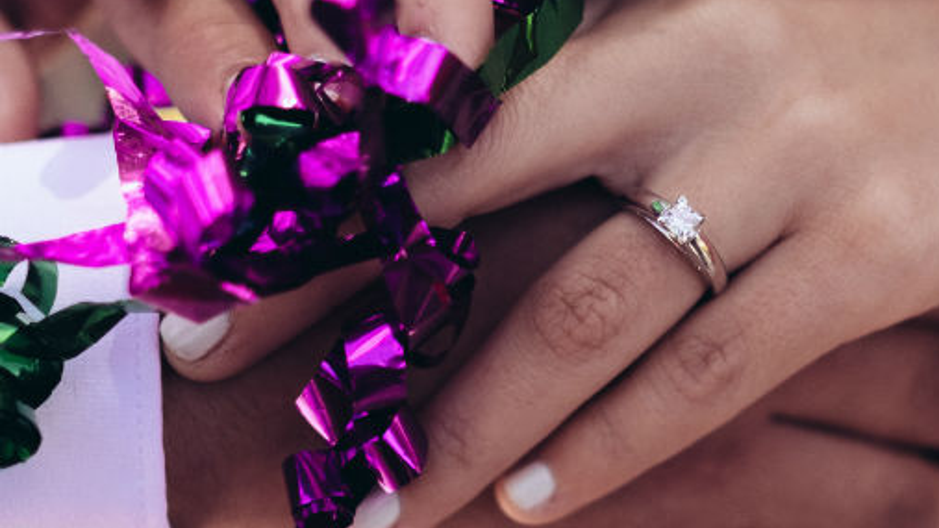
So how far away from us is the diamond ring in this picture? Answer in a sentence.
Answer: The diamond ring is at a depth of 10.4 inches.
